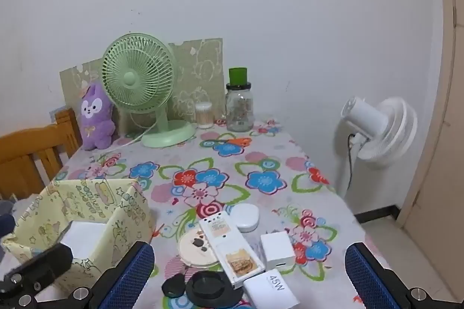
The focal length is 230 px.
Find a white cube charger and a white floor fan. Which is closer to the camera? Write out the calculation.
White cube charger: at (279, 253), depth ≈ 28.3 cm
White floor fan: at (385, 130), depth ≈ 67.4 cm
Compare the depths: 28.3 < 67.4
Closer to the camera: white cube charger
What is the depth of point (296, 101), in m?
0.798
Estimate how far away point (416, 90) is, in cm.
83.6
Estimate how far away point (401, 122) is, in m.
0.609
